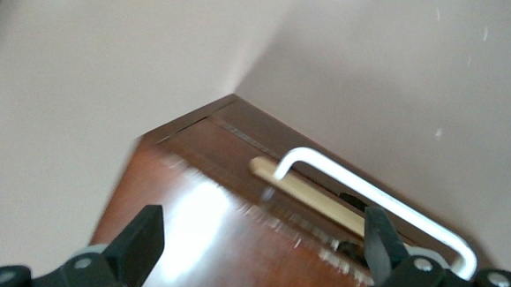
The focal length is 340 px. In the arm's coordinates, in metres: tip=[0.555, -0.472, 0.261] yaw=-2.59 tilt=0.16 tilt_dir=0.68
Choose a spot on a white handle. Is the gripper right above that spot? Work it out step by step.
White handle: at (463, 268)
Where the gripper would land: (294, 158)
Gap right in the image: about 0.136 m
Gap up in the image: about -0.093 m
Image right, in the arm's axes = (cos(yaw), sin(yaw)) = (cos(-2.59), sin(-2.59)) = (-0.852, -0.524)
Image up, in the arm's axes = (-sin(yaw), cos(yaw)) = (0.524, -0.852)
Move = gap right * image right + gap up * image up = 0.136 * (-0.852, -0.524) + (-0.093) * (0.524, -0.852) = (-0.165, 0.008) m
Target = tip + move = (0.555, -0.472) + (-0.165, 0.008) = (0.390, -0.464) m
Length of the move = sqrt((-0.165)^2 + 0.008^2) = 0.165 m
Lined up (within 0.02 m)? 0.165 >= 0.02, so no
